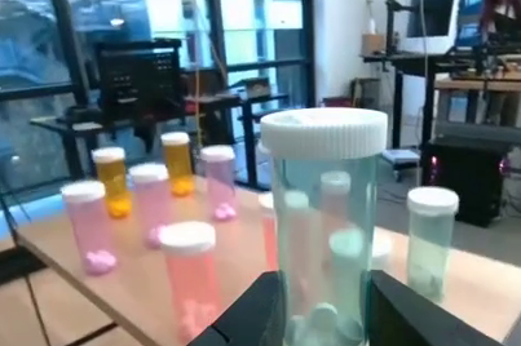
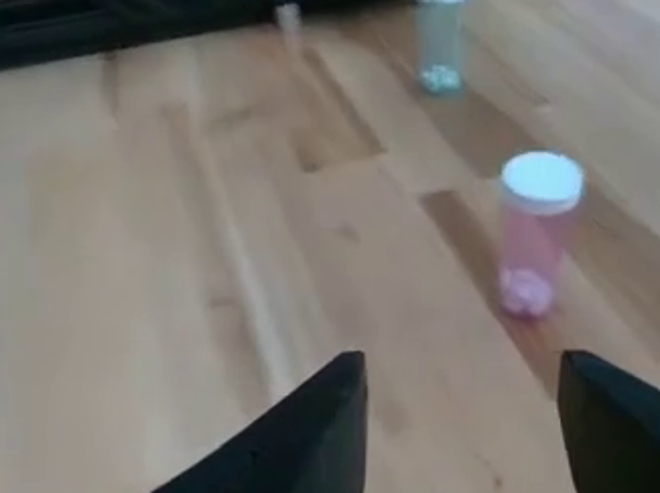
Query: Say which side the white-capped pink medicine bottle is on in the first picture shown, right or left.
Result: Left.
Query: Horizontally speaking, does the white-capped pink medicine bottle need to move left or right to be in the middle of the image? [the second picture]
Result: Left.
